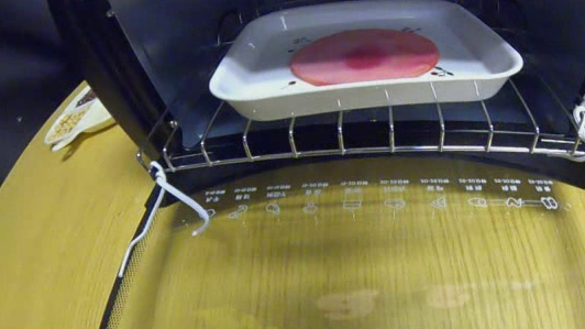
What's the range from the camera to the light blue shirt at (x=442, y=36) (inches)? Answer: No light blue shirt visible
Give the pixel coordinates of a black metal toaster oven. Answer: (x=376, y=50)
